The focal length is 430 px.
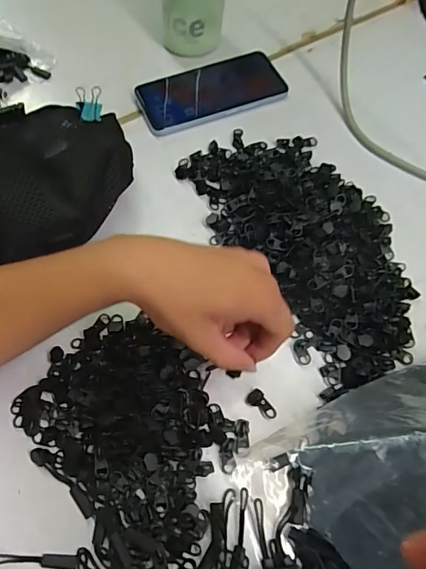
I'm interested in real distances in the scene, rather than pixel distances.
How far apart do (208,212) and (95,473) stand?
25.8 cm

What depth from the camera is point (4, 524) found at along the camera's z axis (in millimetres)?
286

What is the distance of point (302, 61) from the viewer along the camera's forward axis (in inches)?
20.98

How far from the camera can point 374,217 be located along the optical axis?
1.440 ft

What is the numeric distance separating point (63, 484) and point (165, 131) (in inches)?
14.12

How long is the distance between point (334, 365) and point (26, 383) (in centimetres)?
25.3

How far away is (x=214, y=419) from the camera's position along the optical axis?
0.338 m

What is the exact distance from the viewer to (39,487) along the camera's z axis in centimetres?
30.1

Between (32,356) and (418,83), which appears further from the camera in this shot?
(418,83)

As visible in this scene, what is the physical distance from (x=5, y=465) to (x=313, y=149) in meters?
0.416

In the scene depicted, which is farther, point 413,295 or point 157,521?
point 413,295

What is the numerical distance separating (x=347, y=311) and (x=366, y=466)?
0.123 m

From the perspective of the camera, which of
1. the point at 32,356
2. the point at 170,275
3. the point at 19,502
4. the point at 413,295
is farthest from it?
the point at 413,295

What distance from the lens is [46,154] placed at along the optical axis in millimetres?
369

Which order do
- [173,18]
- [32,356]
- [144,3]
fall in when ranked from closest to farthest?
[32,356]
[173,18]
[144,3]

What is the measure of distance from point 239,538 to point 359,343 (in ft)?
0.584

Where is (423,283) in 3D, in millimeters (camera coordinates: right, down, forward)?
(184, 2, 418)

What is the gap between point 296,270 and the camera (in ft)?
1.275

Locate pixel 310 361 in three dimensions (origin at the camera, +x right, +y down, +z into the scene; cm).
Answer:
(7.7, 6.6, 37.1)

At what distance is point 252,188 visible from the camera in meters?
0.422

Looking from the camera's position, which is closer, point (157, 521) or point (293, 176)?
point (157, 521)

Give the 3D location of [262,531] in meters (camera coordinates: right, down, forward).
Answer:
(0.032, 0.177, 0.306)

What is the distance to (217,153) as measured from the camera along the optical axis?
46.1 cm
